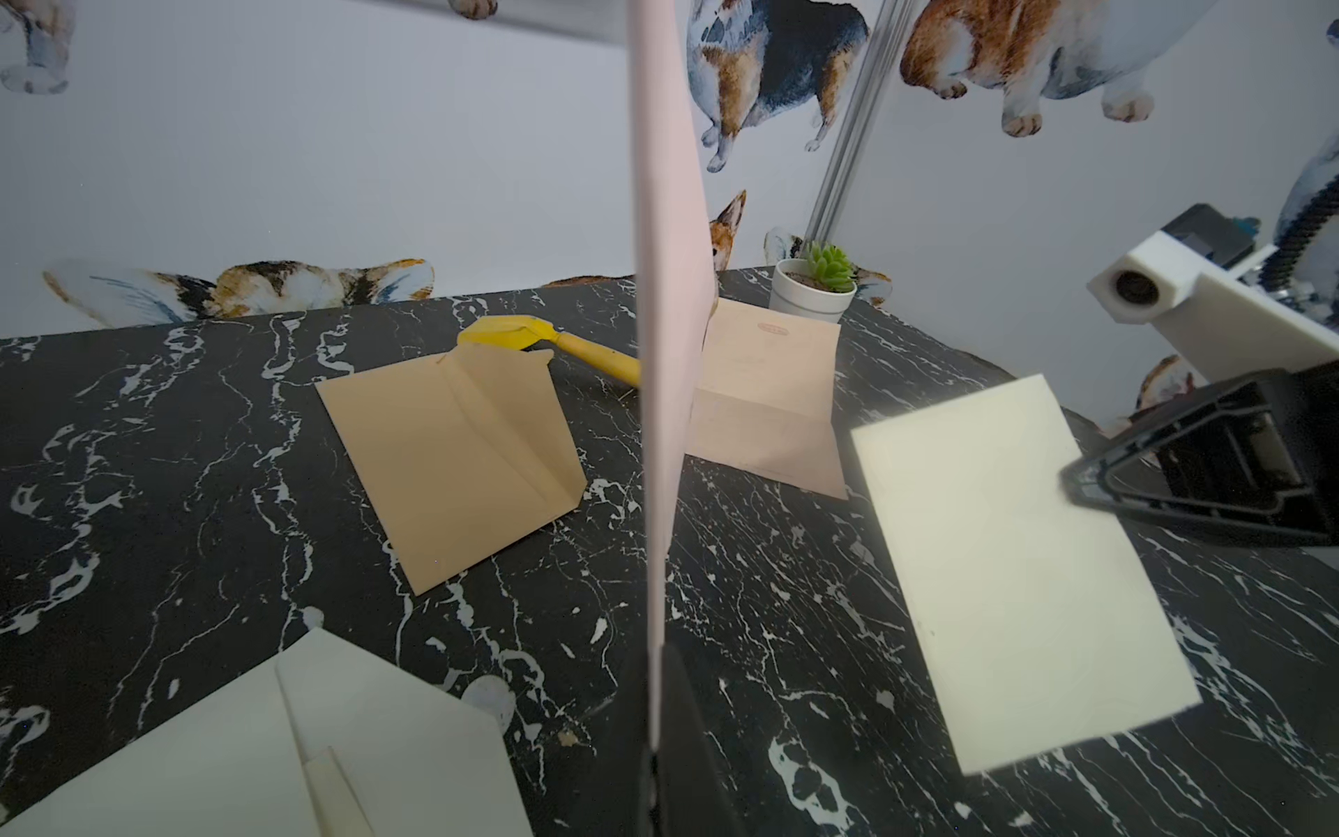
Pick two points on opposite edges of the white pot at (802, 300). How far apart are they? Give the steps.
Actual span: about 8.6 cm
Edges: (773, 281), (852, 298)
Span in pixels = sqrt((852 - 773)^2 + (298 - 281)^2) = 81 px
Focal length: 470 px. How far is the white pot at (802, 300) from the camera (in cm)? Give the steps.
Distance from the camera = focal length * actual span / span in pixels = 470 * 8.6 / 81 = 49.9 cm
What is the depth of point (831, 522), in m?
0.362
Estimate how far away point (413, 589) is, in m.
0.265
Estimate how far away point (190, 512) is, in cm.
27.8
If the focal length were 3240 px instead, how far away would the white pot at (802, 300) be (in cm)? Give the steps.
Distance from the camera = focal length * actual span / span in pixels = 3240 * 8.6 / 81 = 344.0 cm
